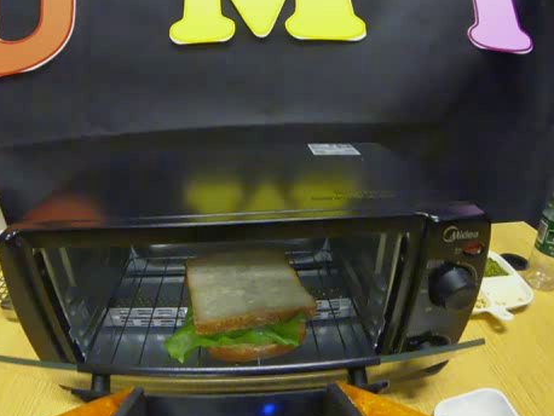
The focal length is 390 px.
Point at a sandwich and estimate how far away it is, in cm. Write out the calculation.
Position in the image: (253, 305)
Edge pixels: (190, 305), (315, 305)
Apparent size = 315 - 190 = 125 px
Physical size ≈ 9.6 cm
Depth = focal length × physical size / apparent size = 390 × 9.6 / 125 = 30.0 cm
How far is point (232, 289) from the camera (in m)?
0.308
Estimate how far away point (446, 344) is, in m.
0.252
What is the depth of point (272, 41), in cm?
56.6
